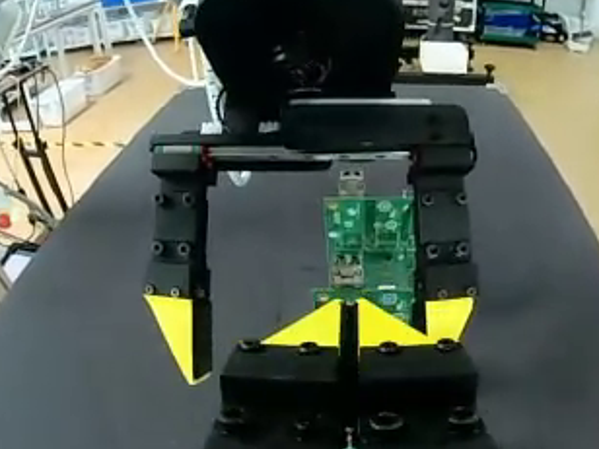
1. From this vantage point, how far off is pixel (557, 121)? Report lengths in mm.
About 2091 millimetres
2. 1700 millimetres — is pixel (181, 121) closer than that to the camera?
Yes
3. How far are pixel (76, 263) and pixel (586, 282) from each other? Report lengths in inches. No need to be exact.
About 22 inches
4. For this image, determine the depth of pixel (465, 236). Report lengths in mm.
About 151 millimetres
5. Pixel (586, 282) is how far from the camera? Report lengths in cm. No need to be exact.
About 34 centimetres
